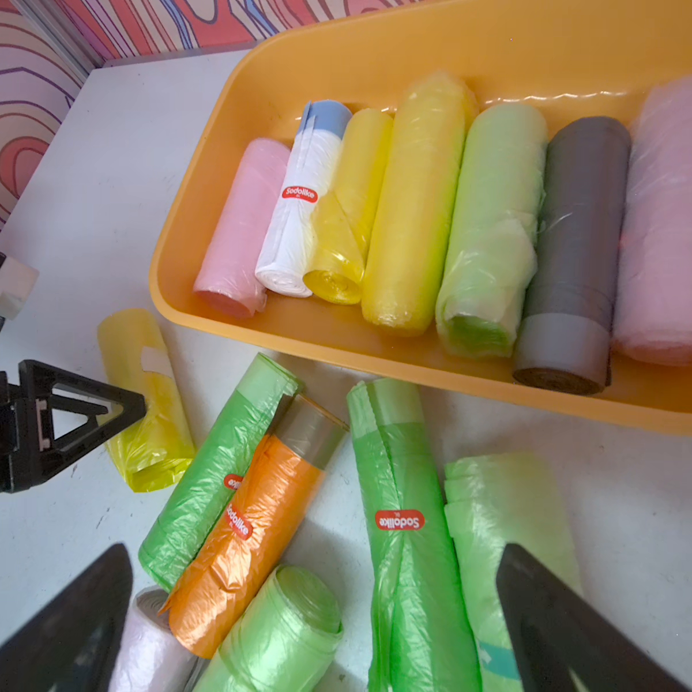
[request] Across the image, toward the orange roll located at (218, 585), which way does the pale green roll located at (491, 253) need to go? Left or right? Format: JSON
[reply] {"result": "left"}
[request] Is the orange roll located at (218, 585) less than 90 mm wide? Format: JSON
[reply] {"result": true}
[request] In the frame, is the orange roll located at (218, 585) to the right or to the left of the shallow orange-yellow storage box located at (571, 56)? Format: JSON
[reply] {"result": "left"}
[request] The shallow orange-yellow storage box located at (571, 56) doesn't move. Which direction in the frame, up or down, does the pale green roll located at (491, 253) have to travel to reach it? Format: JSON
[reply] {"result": "up"}
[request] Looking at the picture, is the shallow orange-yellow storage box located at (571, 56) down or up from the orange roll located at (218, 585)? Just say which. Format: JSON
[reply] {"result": "up"}
